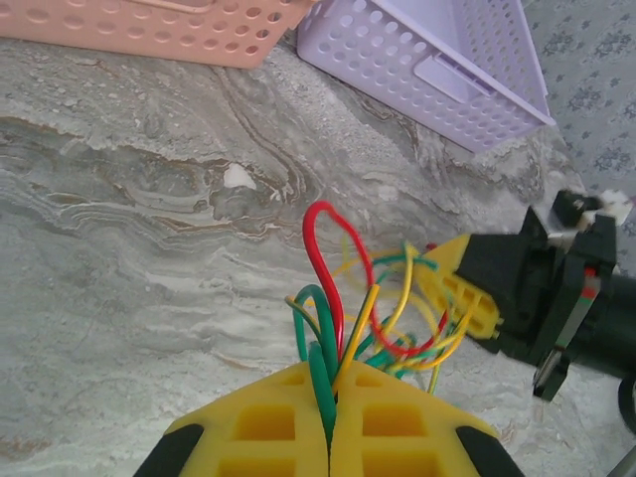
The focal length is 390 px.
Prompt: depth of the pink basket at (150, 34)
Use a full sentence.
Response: The camera is separated from the pink basket at (150, 34) by 0.216 meters.

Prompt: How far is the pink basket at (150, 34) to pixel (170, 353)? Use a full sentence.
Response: The distance separating the pink basket at (150, 34) and pixel (170, 353) is roughly 0.174 meters.

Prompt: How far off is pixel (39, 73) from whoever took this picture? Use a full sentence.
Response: From the look of it, pixel (39, 73) is 0.199 meters from the camera.

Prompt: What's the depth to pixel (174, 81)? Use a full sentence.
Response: From where the picture was taken, pixel (174, 81) is about 0.243 meters away.

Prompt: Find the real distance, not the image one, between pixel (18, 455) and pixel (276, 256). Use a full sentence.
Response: The distance separating pixel (18, 455) and pixel (276, 256) is roughly 0.148 meters.

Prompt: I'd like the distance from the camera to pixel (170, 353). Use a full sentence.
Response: The estimated depth of pixel (170, 353) from the camera is 0.190 meters.

